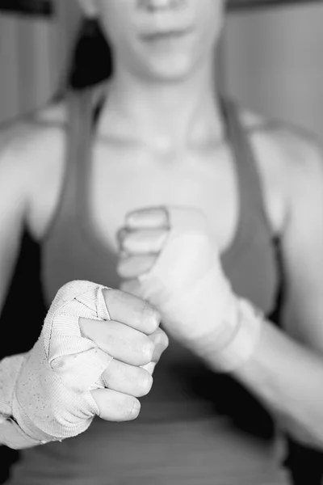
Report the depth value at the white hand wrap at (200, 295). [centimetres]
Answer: about 86.7 cm
